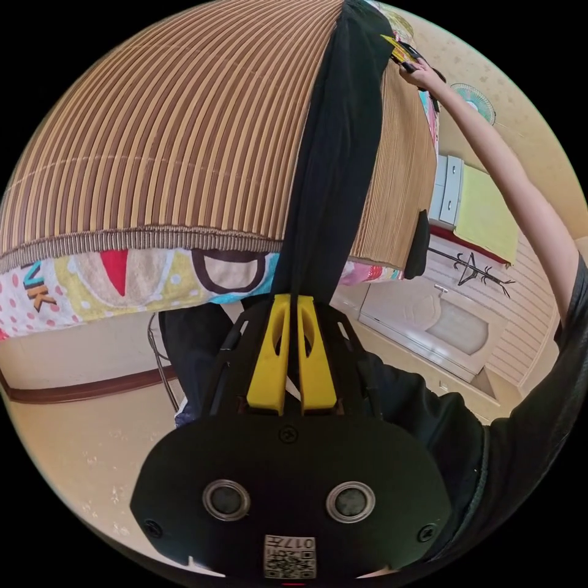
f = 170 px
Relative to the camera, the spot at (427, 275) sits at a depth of 190.8 cm.
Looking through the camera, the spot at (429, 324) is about 199.5 cm away.
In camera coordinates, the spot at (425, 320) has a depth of 203.0 cm.
